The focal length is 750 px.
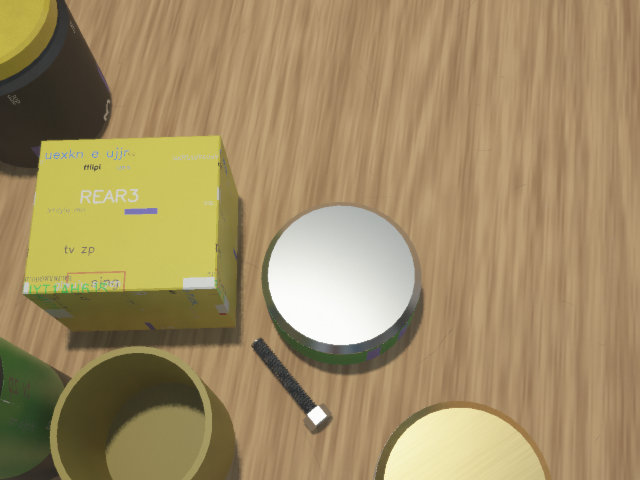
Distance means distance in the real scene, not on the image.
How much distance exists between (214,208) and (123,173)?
0.166 ft

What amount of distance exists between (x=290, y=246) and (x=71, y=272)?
0.112 m

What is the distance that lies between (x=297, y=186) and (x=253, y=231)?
0.039 m

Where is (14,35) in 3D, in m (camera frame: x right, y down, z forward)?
(-0.151, -0.101, 0.369)

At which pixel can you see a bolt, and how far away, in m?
(292, 386), 0.398 m

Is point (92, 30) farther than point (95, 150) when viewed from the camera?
Yes

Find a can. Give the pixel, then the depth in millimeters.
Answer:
(341,282), 391 millimeters

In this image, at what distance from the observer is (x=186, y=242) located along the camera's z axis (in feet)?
1.178

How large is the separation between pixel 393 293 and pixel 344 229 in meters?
0.044

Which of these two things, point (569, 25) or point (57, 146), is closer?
point (57, 146)

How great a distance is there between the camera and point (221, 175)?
0.379 meters

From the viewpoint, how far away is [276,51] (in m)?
0.485

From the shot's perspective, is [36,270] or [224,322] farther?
[224,322]

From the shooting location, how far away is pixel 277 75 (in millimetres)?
478

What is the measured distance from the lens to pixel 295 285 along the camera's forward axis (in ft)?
1.281

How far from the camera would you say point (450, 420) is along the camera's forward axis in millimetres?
364

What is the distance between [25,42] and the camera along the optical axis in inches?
14.51

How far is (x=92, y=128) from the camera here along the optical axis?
45.0 cm

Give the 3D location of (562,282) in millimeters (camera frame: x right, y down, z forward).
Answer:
(138, 24, 424)
